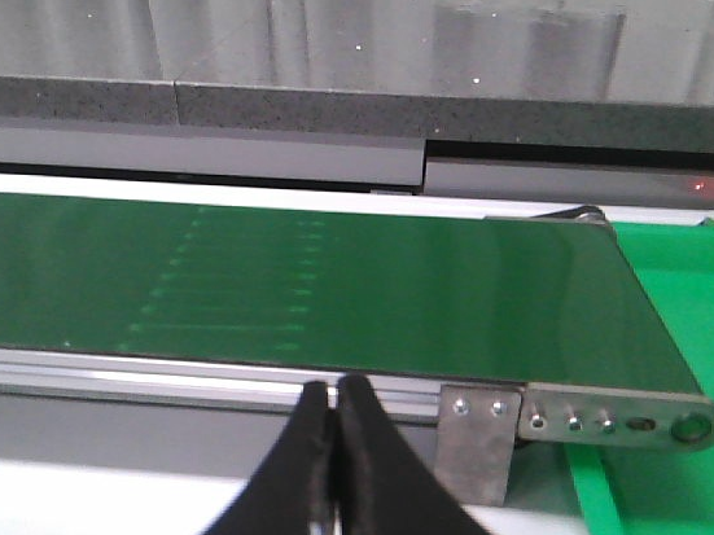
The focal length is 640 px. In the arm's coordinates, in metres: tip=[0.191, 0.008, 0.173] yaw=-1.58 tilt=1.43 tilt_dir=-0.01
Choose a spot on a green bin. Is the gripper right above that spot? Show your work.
Green bin: pixel (686, 321)
Spot straight below the gripper: below the image
Error right in the image ≈ 0.223 m
Error up in the image ≈ 0.262 m
Image right, in the arm's axes = (cos(yaw), sin(yaw)) = (cos(-1.58), sin(-1.58)) = (-0.009, -1.000)
Image up, in the arm's axes = (-sin(yaw), cos(yaw)) = (1.000, -0.009)
Move = error right × image right + error up × image up = 0.223 × (-0.009, -1.000) + 0.262 × (1.000, -0.009) = (0.260, -0.225) m
Target = tip + move = (0.191, 0.008) + (0.260, -0.225) = (0.451, -0.217) m
Length of the move = √(0.260² + (-0.225)²) = 0.344 m
Lined up (within 0.02 m)? 0.344 ≥ 0.02, so no
